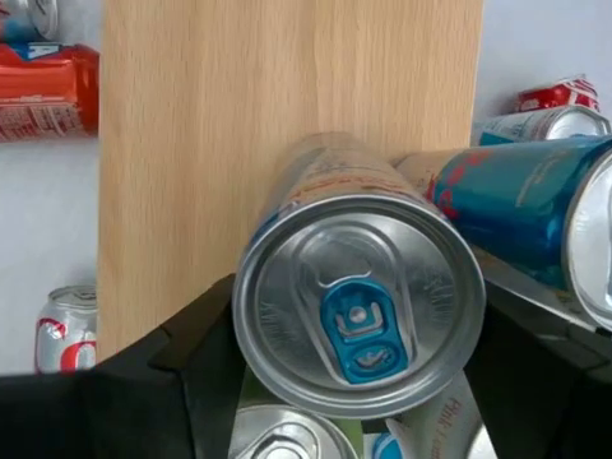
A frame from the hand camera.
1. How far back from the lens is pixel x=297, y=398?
The camera is 8.4 centimetres from pixel x=297, y=398.
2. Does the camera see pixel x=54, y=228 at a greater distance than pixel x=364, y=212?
Yes.
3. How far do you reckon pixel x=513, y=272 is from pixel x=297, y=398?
Straight line: 7.3 centimetres.
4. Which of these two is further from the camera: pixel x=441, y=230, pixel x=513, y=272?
The more distant is pixel x=513, y=272.
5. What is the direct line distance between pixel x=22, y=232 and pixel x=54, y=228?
Around 2.3 centimetres, point to point.
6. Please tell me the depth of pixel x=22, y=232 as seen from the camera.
It's about 32.8 centimetres away.
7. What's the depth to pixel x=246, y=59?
About 20.6 centimetres from the camera.
